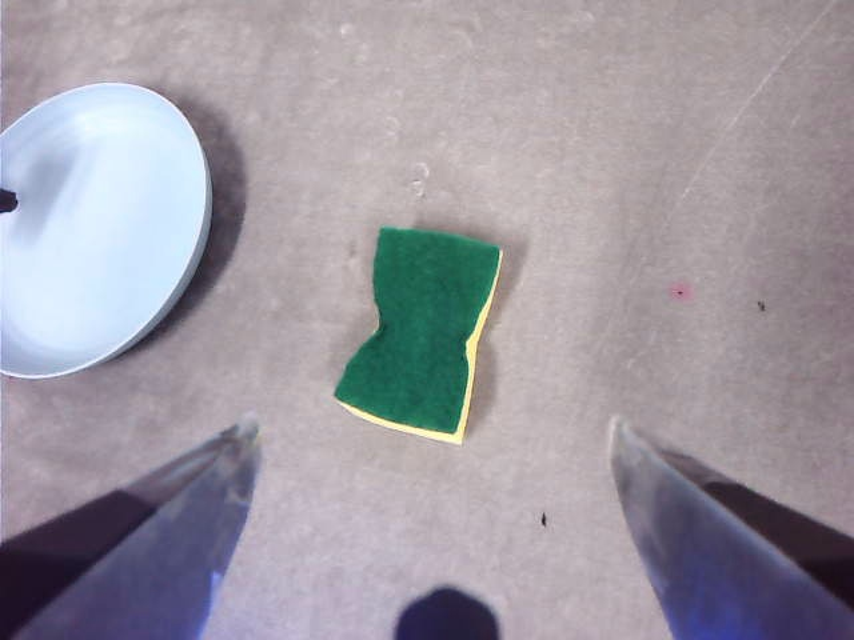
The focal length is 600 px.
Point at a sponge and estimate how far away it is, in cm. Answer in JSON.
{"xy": [407, 380], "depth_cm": 29.5}
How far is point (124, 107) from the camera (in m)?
0.400
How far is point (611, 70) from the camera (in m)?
0.348
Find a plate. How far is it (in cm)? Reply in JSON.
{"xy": [104, 167], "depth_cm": 41.3}
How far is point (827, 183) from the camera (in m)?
0.303
